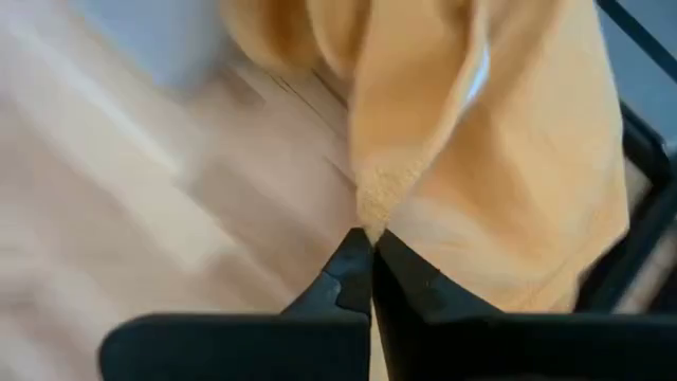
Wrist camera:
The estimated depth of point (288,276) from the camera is 24.4 centimeters.
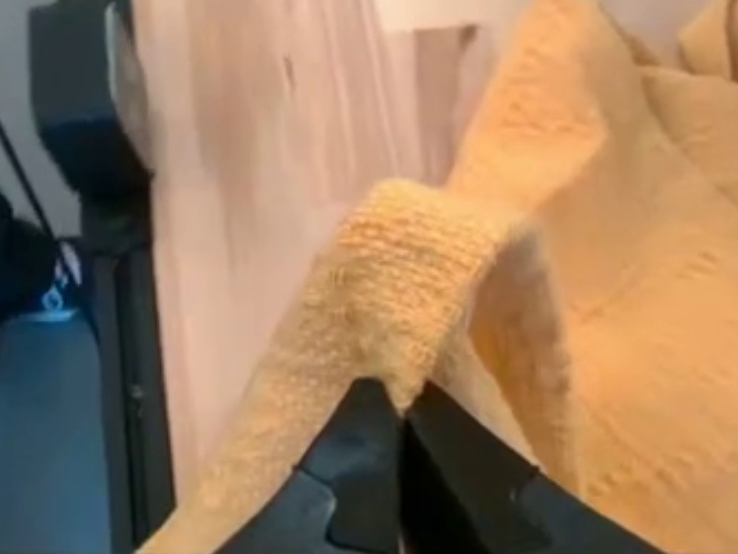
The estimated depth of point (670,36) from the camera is 30.3 centimeters.
